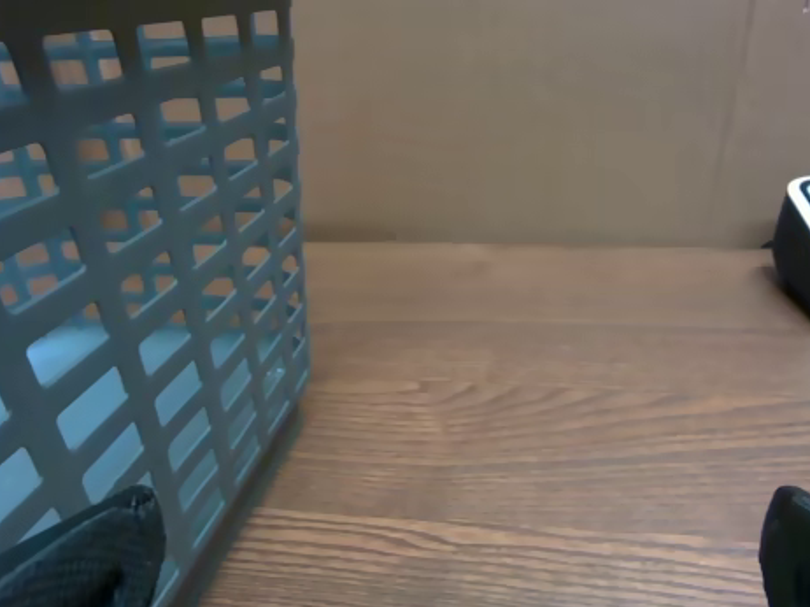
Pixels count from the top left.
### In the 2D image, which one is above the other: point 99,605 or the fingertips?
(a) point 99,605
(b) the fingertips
b

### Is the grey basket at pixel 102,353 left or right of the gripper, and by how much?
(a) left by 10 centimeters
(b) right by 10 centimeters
a

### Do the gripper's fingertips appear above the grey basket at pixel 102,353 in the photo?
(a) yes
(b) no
b

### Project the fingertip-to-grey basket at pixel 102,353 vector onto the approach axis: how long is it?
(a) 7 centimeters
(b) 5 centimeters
a

